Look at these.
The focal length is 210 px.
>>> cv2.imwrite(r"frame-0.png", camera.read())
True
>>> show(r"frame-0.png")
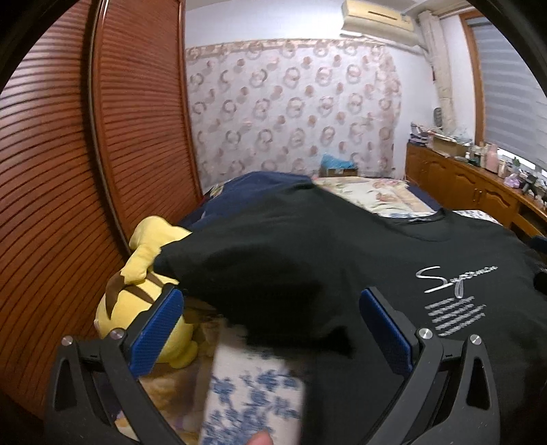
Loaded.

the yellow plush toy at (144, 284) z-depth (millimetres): 360
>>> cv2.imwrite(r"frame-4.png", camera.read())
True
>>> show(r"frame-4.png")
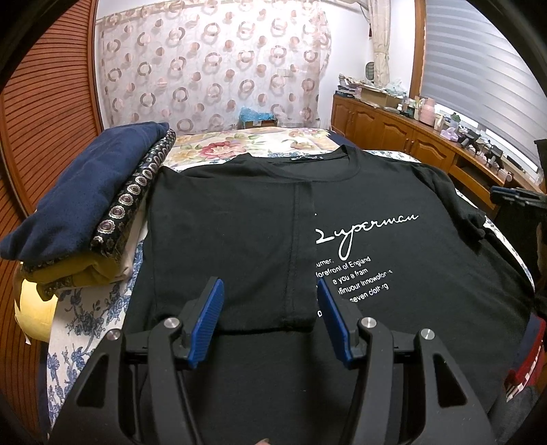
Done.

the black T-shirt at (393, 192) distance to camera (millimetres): 279
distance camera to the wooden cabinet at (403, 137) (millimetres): 1254
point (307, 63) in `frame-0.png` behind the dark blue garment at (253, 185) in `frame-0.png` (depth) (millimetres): 1244
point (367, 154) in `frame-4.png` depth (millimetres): 369
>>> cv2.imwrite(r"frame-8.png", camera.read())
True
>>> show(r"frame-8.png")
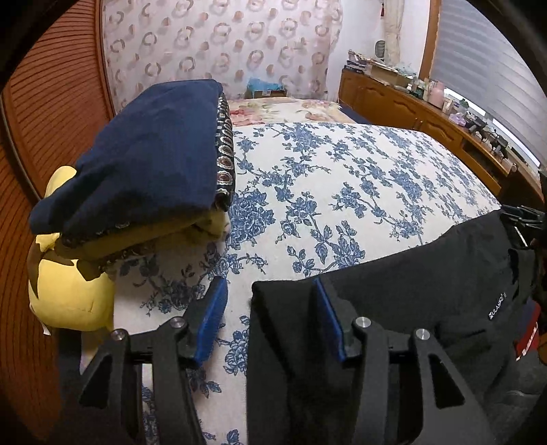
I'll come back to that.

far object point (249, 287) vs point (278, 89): point (278, 89)
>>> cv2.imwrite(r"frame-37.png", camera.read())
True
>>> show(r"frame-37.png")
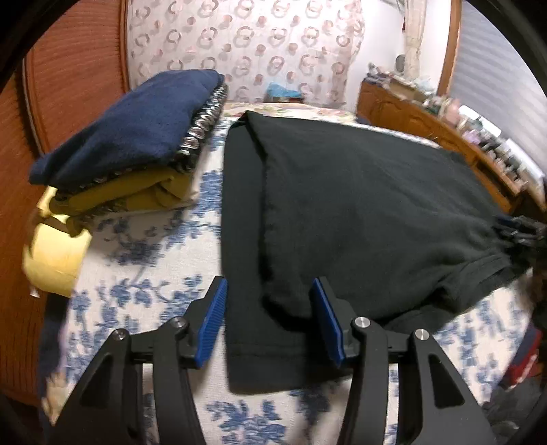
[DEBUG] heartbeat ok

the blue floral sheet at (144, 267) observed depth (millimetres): 129
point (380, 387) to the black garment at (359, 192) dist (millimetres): 167
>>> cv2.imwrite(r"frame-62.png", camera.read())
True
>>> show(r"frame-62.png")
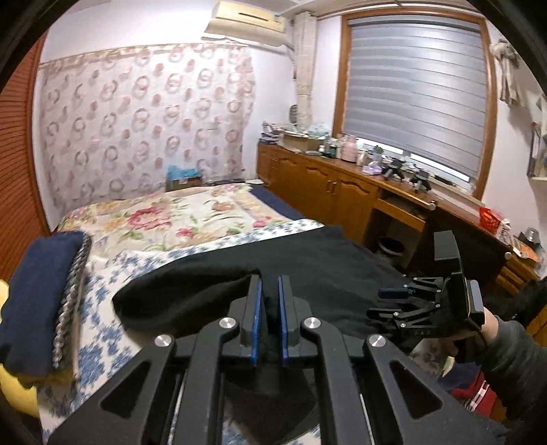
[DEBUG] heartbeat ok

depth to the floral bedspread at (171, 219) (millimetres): 1055
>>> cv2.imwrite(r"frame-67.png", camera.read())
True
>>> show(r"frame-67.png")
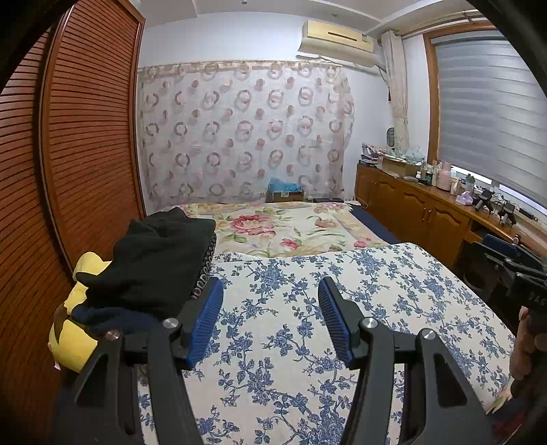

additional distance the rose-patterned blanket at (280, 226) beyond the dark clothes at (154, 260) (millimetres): 1001
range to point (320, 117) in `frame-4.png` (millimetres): 2066
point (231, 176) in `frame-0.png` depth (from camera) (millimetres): 2136
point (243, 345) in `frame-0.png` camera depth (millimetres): 181
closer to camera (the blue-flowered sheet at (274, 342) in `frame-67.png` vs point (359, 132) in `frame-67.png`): blue-flowered sheet at (274, 342) in `frame-67.png`
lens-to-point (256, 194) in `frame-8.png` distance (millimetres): 210
